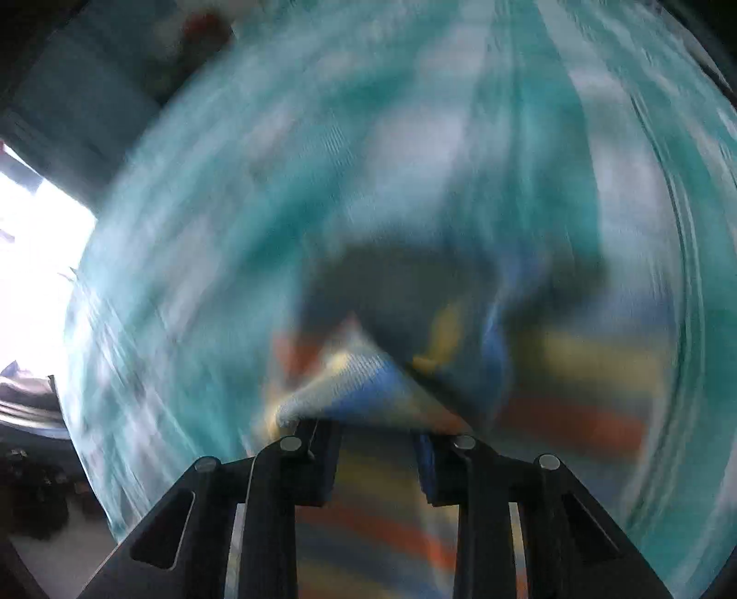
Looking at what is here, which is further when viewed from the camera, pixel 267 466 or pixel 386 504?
pixel 386 504

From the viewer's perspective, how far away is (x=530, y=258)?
0.385 feet

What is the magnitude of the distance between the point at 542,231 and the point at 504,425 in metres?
0.096

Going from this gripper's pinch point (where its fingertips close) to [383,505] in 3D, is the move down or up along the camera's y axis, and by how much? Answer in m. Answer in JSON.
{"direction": "down", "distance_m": 0.054}

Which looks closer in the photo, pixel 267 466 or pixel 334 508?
pixel 267 466

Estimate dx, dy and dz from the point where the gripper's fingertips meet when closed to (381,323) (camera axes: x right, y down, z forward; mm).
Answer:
(3, -33, 5)

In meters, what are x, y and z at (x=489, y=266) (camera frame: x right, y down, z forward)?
(0.055, -0.024, 0.124)

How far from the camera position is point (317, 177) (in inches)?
7.27

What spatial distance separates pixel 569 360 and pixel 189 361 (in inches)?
9.20

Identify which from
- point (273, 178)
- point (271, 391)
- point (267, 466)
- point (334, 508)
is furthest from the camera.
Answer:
point (273, 178)

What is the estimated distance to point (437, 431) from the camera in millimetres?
85

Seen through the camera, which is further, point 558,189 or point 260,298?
point 260,298

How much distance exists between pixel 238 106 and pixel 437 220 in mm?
388

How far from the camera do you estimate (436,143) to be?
0.162 meters

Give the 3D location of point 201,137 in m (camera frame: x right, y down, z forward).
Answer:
(-0.262, -0.276, 0.309)

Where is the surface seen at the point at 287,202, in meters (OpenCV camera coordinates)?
(-0.061, -0.082, 0.185)

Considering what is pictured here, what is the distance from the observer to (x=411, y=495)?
4.37 inches

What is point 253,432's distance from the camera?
5.80 inches

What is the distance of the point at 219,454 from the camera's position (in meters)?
0.151

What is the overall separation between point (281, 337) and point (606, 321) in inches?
6.71

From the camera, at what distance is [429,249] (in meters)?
0.137

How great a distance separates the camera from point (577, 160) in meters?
0.124

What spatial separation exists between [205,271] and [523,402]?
0.747 feet

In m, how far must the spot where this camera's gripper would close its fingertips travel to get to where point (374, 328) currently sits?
0.031

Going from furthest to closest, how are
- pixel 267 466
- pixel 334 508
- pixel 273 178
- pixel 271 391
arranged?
pixel 273 178 → pixel 271 391 → pixel 334 508 → pixel 267 466

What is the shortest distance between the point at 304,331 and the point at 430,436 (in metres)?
0.091

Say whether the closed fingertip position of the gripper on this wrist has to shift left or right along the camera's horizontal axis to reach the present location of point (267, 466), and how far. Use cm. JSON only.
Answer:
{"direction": "left", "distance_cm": 2.9}
